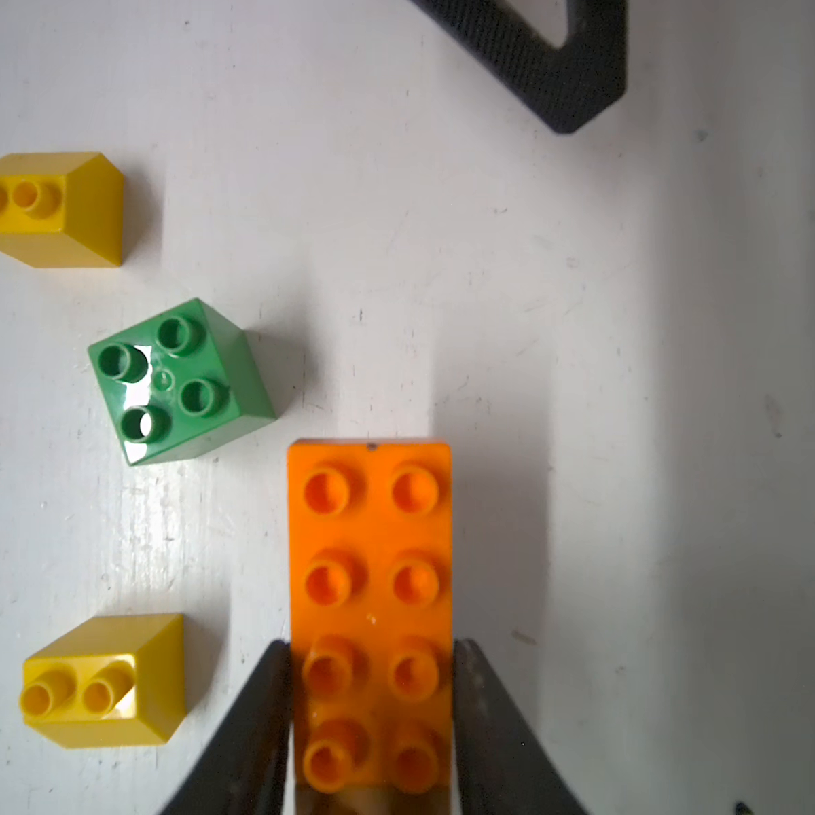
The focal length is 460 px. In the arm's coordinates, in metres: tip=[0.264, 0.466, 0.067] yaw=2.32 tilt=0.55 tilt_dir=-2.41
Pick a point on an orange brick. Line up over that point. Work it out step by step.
Orange brick: pixel (368, 494)
Spot straight below the gripper: (370, 664)
Offset right in the picture: about 0.000 m
Offset up in the picture: about 0.033 m
Picture right, in the arm's axes = (cos(yaw), sin(yaw)) = (cos(2.32), sin(2.32)) = (-0.681, 0.732)
Picture up, in the arm's axes = (-sin(yaw), cos(yaw)) = (-0.732, -0.681)
Move = offset right * picture right + offset up * picture up = 0.000 * (-0.681, 0.732) + 0.033 * (-0.732, -0.681) = (-0.024, -0.022) m
Target = tip + move = (0.264, 0.466) + (-0.024, -0.022) = (0.240, 0.444) m
Length of the move = sqrt((-0.024)^2 + (-0.022)^2) = 0.033 m
Already lined up (within 0.02 m)? 0.033 >= 0.02, so no
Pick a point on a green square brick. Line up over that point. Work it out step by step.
Green square brick: pixel (178, 375)
Spot straight below the gripper: (370, 664)
Offset right in the picture: about -0.050 m
Offset up in the picture: about 0.058 m
Picture right, in the arm's axes = (cos(yaw), sin(yaw)) = (cos(2.32), sin(2.32)) = (-0.681, 0.732)
Picture up, in the arm's axes = (-sin(yaw), cos(yaw)) = (-0.732, -0.681)
Move = offset right * picture right + offset up * picture up = -0.050 * (-0.681, 0.732) + 0.058 * (-0.732, -0.681) = (-0.008, -0.076) m
Target = tip + move = (0.264, 0.466) + (-0.008, -0.076) = (0.256, 0.390) m
Length of the move = sqrt((-0.008)^2 + (-0.076)^2) = 0.076 m
Already lined up (within 0.02 m)? 0.076 >= 0.02, so no
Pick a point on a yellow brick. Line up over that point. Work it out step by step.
Yellow brick: pixel (37, 205)
Spot straight below the gripper: (370, 664)
Offset right in the picture: about -0.094 m
Offset up in the picture: about 0.104 m
Picture right, in the arm's axes = (cos(yaw), sin(yaw)) = (cos(2.32), sin(2.32)) = (-0.681, 0.732)
Picture up, in the arm's axes = (-sin(yaw), cos(yaw)) = (-0.732, -0.681)
Move = offset right * picture right + offset up * picture up = -0.094 * (-0.681, 0.732) + 0.104 * (-0.732, -0.681) = (-0.012, -0.140) m
Target = tip + move = (0.264, 0.466) + (-0.012, -0.140) = (0.252, 0.326) m
Length of the move = sqrt((-0.012)^2 + (-0.140)^2) = 0.141 m
Already lined up (within 0.02 m)? 0.141 >= 0.02, so no
